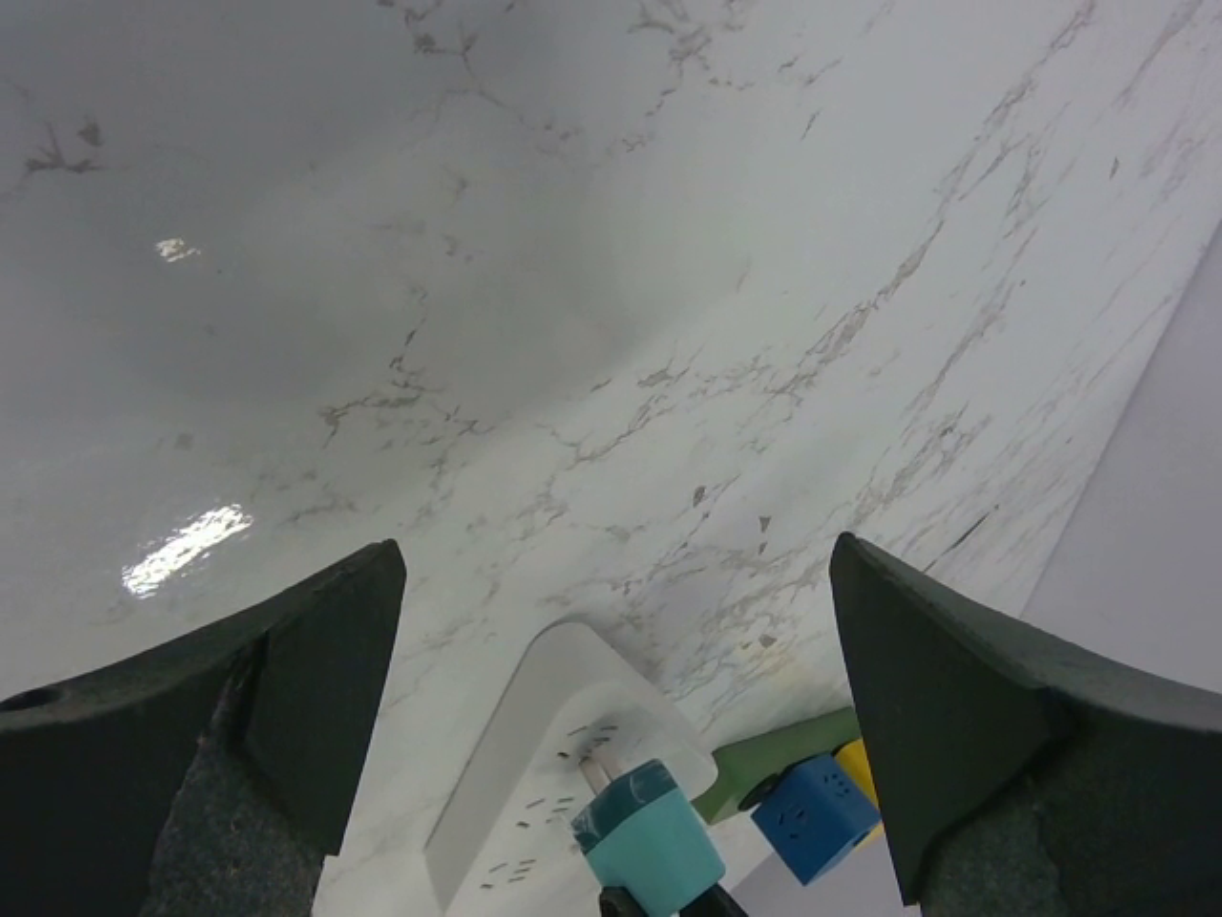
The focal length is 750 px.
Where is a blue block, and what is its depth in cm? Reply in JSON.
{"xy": [816, 816], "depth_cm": 52.0}
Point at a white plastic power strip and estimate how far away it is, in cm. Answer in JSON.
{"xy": [575, 698], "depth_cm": 26.3}
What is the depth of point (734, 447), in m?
0.284
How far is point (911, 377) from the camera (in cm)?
34.2
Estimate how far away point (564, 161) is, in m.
0.166
